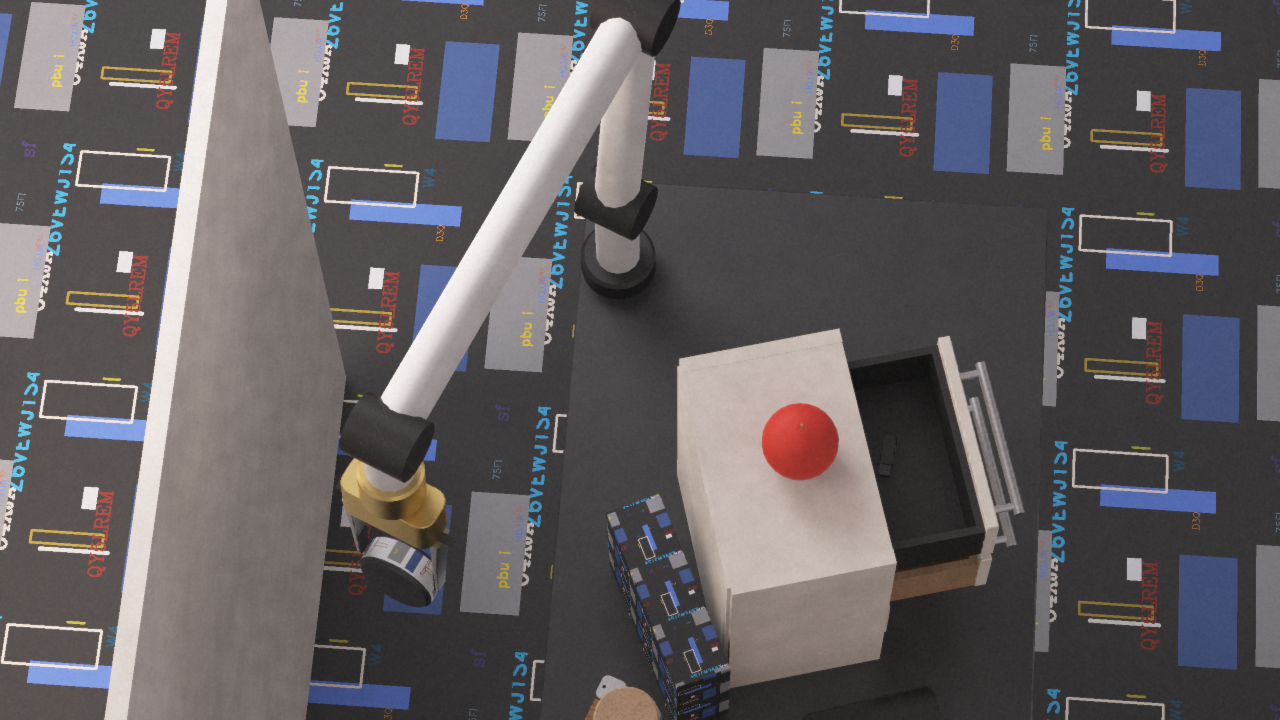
The real-world distance between the box at (668, 611) and the can at (399, 571) is approximately 1 ft.
The estimated distance from point (922, 369) to point (816, 574) is 1 ft.
The box at (668, 611) lies at roughly 11 ft from the camera.
